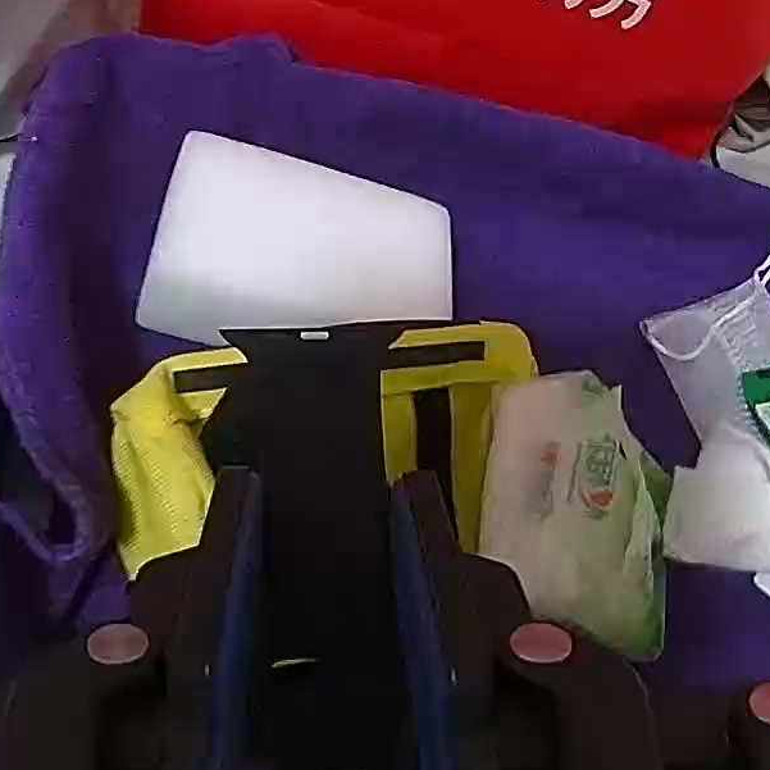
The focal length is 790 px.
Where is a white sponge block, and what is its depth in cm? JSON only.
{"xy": [268, 240], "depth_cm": 19.9}
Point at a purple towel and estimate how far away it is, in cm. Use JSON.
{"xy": [581, 233], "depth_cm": 28.1}
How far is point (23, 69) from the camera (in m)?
0.227
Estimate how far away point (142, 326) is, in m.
0.205
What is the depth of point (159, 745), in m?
0.068
